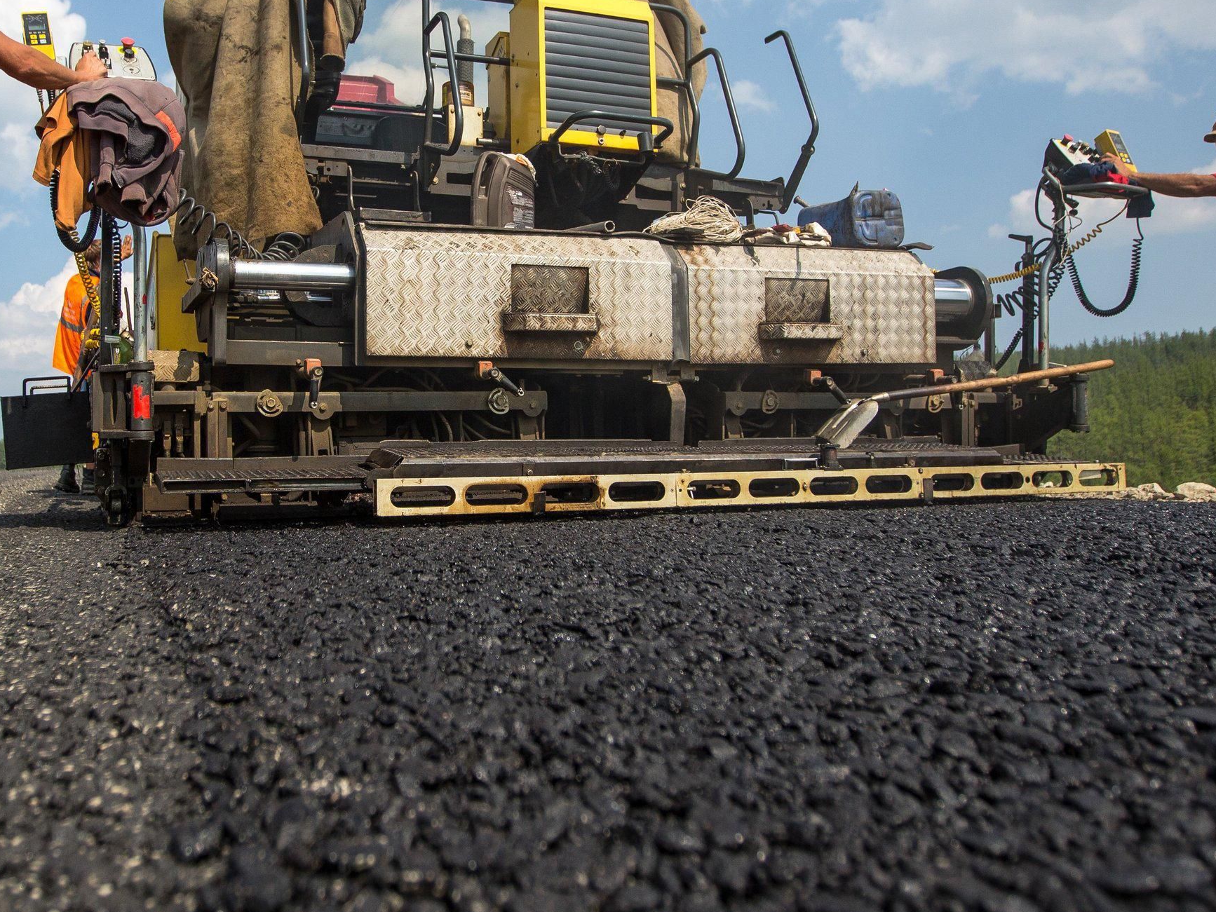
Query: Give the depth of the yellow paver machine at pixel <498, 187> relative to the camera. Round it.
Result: 4.5 m.
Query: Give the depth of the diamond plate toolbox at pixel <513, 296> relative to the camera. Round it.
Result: 3.9 m.
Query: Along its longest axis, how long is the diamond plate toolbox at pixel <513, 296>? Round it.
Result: 1.0 m.
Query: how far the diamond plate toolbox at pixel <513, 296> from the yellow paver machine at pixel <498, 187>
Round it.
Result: 0.8 m.
